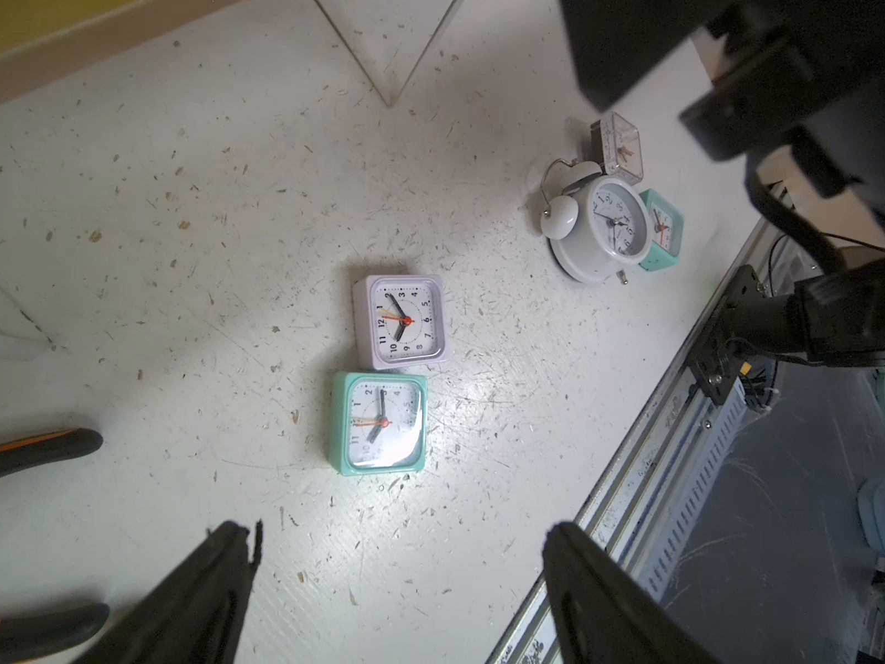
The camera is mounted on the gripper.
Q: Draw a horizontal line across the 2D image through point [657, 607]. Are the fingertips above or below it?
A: above
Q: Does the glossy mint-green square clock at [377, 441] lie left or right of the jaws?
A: left
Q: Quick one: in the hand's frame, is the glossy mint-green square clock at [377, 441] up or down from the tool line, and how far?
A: down 7.5 centimetres
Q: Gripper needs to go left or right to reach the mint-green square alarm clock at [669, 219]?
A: right
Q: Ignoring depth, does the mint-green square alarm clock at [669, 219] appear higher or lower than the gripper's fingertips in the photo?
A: higher
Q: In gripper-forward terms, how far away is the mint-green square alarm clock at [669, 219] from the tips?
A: ~34.1 centimetres
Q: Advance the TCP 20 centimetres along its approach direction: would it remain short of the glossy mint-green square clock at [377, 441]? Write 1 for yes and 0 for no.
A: 0
